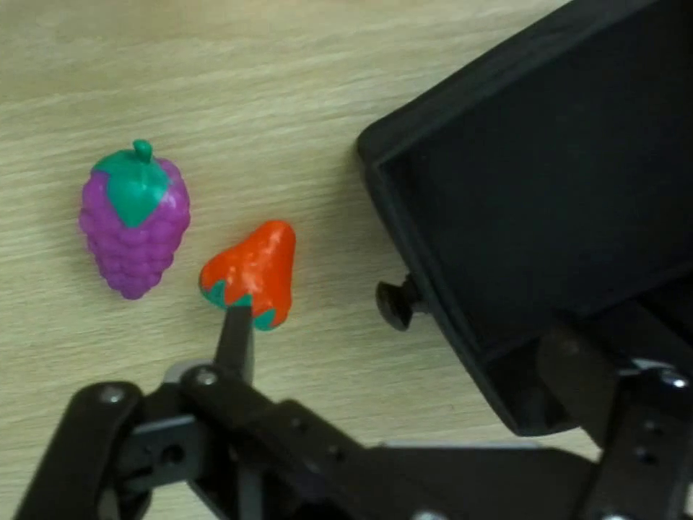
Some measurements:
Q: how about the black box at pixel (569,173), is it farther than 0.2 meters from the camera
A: yes
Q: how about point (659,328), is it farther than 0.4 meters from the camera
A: no
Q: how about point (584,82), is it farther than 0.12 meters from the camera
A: yes
